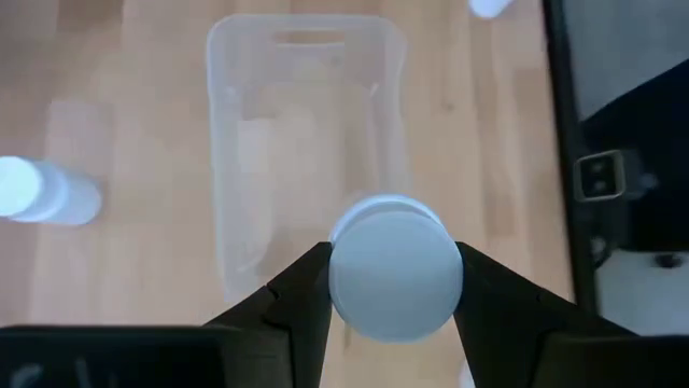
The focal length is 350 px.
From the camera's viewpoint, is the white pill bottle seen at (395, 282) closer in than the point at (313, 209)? yes
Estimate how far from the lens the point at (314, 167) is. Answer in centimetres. 31.6 cm
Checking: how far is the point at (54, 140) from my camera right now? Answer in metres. 0.276 m
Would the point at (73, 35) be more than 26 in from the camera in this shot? no
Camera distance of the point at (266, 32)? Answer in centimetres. 32.5 cm
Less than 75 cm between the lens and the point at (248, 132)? yes
